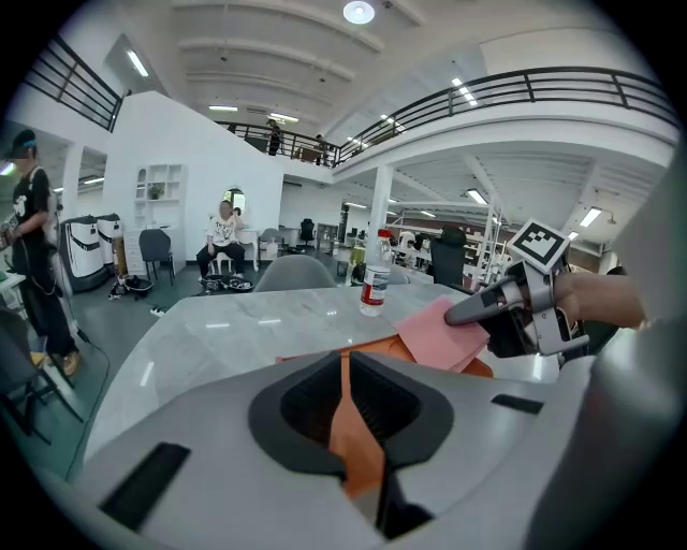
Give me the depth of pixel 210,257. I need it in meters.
1.963 m
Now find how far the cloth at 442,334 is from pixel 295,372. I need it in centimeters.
21.3 cm
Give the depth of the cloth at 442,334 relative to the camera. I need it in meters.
0.203 m
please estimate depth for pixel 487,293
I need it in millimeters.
162 mm
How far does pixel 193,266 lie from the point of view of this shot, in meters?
2.369 m
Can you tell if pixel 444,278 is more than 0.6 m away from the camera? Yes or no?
yes
